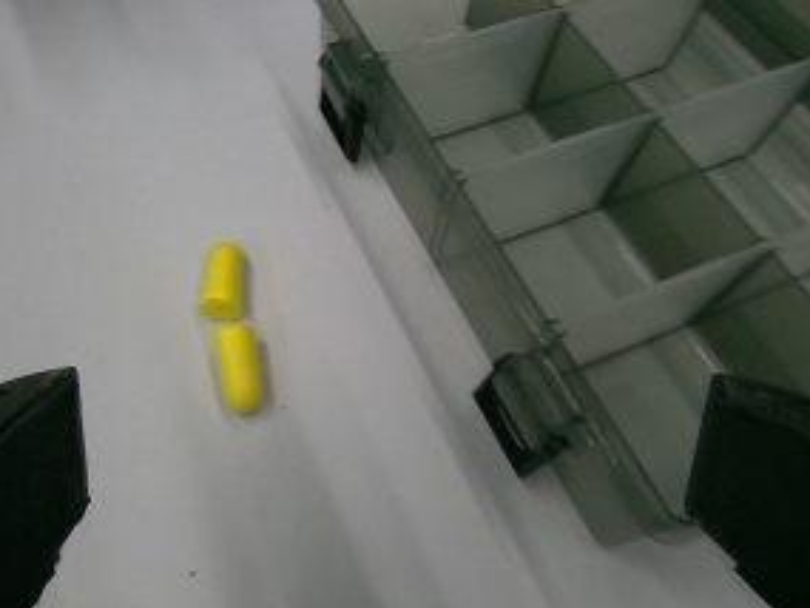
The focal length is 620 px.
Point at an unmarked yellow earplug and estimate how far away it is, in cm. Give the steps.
Position in the image: (237, 359)
Edge pixels: (233, 324), (245, 414)
Apparent size = sqrt((245 - 233)^2 + (414 - 324)^2) = 91 px
Real size ≈ 2.6 cm
Distance from the camera = focal length * real size / apparent size = 620 * 2.6 / 91 = 17.7 cm
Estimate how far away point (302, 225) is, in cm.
20.8
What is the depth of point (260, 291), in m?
0.197
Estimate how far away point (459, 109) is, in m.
0.212
